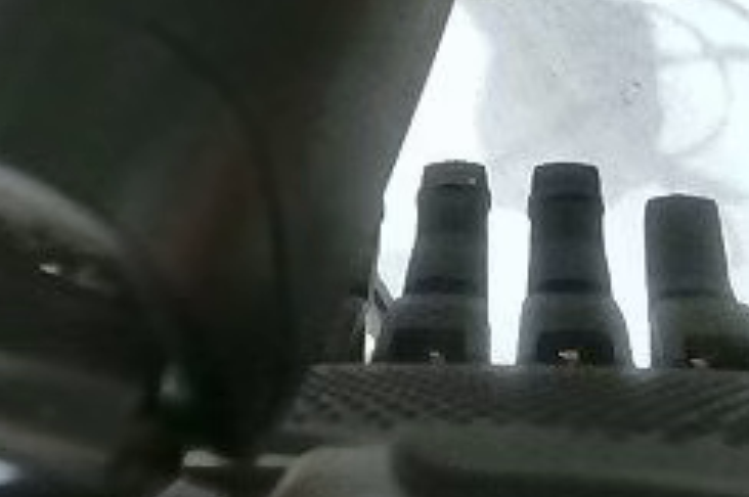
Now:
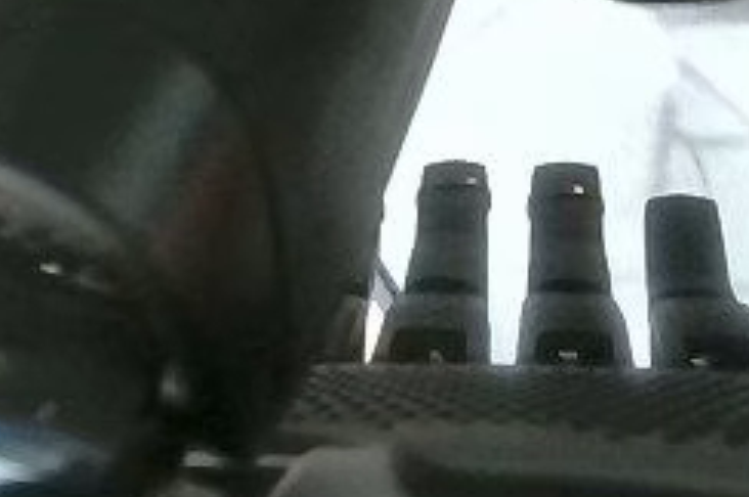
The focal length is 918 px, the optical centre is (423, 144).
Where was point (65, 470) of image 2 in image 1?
on the gripper
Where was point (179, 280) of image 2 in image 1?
on the gripper
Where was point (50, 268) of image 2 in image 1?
on the gripper
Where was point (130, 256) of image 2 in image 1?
on the gripper
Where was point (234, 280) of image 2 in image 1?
on the gripper
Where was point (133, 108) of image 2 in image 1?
on the gripper
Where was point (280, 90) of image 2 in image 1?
on the gripper
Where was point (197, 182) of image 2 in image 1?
on the gripper
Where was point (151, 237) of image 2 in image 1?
on the gripper
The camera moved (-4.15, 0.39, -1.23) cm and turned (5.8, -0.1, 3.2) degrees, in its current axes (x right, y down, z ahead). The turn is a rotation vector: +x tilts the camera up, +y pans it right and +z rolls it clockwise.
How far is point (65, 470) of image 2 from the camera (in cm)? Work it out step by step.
In image 1: it moves with the camera, so can't triangulate
Estimated depth: about 5.2 cm
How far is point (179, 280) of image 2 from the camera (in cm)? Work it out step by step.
In image 1: it moves with the camera, so can't triangulate
Estimated depth: about 5.0 cm
